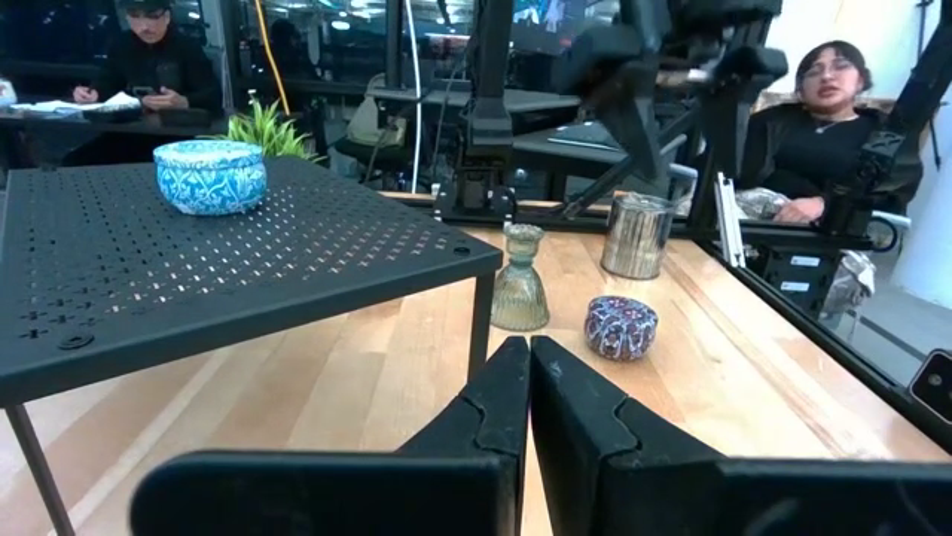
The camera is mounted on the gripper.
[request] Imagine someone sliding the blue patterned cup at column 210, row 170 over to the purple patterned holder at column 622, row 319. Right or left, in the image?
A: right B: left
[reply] A
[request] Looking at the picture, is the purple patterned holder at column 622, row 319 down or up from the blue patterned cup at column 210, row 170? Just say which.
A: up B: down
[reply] B
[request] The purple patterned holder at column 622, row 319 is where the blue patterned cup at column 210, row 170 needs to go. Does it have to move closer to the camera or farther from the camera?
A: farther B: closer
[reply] A
